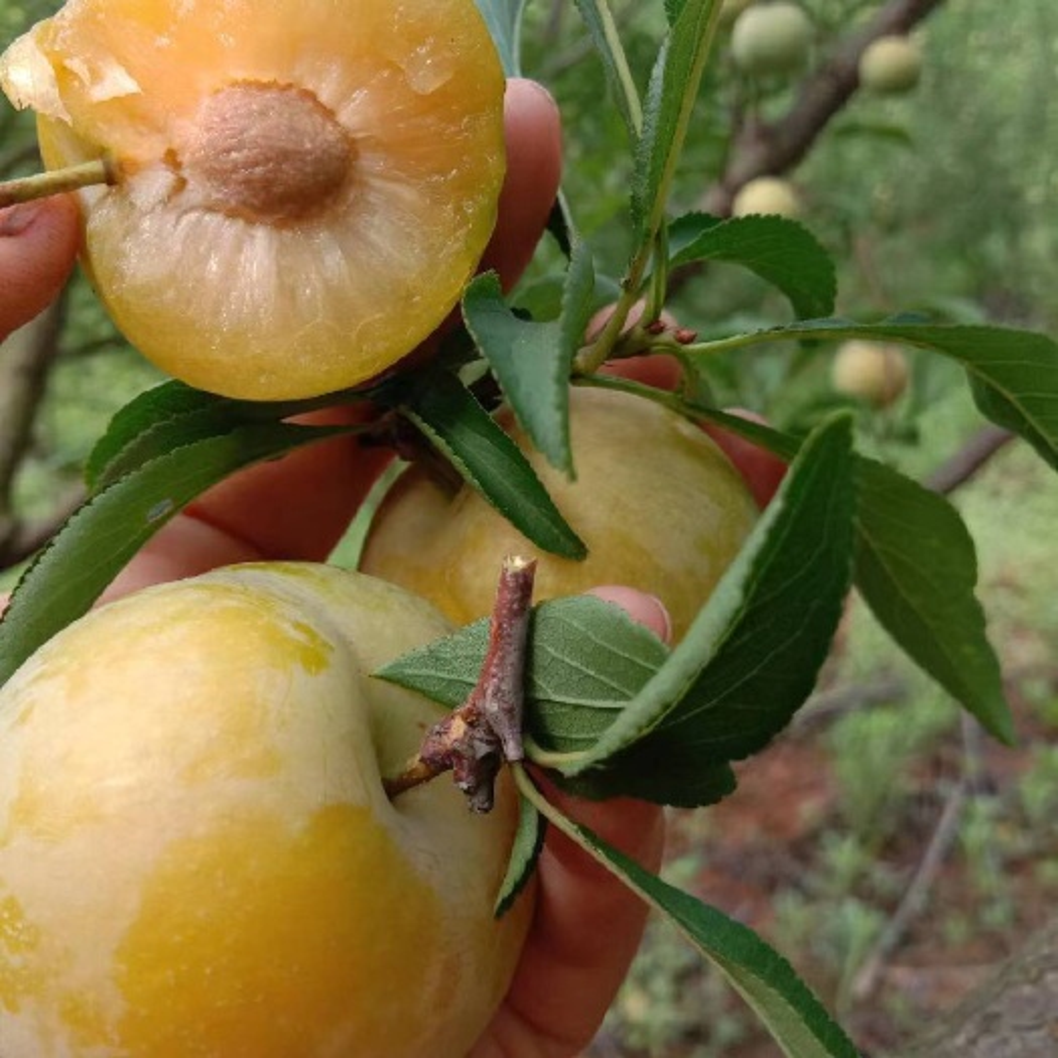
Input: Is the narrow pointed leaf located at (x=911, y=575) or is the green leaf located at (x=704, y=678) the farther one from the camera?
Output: the narrow pointed leaf
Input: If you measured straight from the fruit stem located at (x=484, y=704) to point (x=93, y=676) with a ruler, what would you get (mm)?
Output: 41 mm
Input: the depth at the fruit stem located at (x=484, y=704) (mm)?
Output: 211 mm
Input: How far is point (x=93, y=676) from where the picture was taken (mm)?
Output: 211 mm
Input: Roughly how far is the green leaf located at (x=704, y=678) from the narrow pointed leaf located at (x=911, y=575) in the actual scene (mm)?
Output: 82 mm
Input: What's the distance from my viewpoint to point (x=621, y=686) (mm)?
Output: 209 mm
